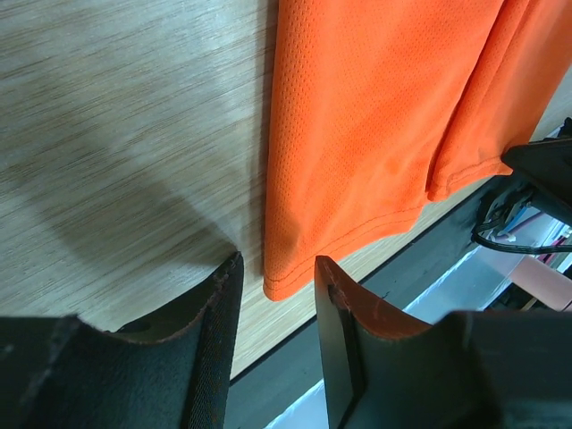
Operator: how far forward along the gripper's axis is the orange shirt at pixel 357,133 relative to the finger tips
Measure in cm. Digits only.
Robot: 3.9
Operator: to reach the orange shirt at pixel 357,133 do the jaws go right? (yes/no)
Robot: yes
